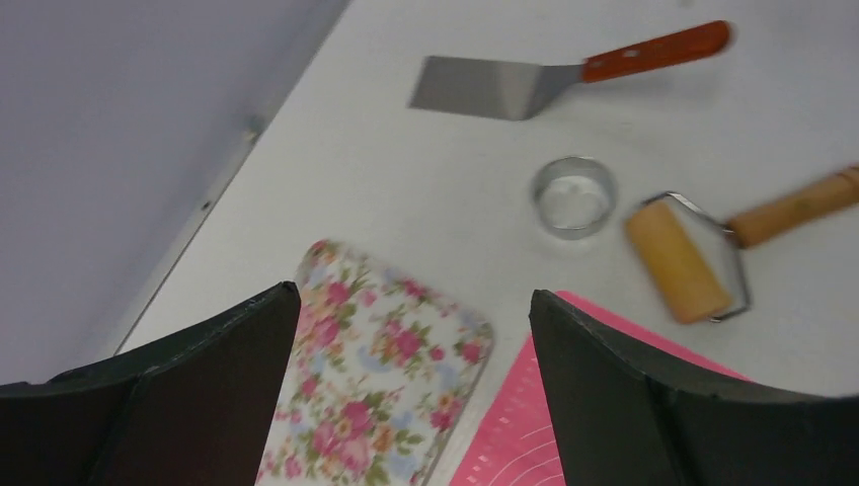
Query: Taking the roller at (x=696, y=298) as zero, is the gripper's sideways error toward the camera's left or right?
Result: left
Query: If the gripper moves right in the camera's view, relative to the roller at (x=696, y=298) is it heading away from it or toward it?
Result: toward it
